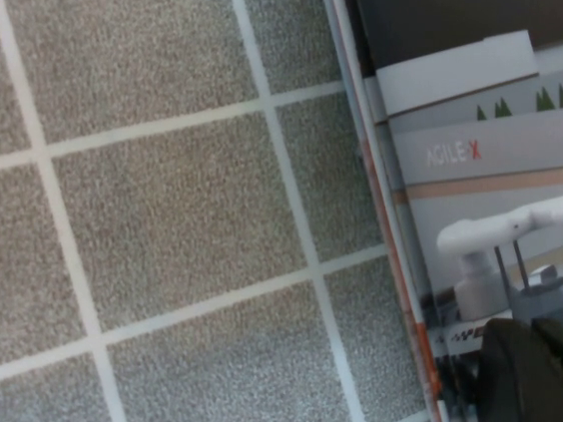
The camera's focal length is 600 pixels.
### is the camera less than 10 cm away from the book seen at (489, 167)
Nope.

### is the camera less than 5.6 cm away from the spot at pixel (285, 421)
Nope.

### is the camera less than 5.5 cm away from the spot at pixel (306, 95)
Nope.

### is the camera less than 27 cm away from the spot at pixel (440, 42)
Yep.

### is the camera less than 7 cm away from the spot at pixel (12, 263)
Nope.

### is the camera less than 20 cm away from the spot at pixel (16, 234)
Yep.

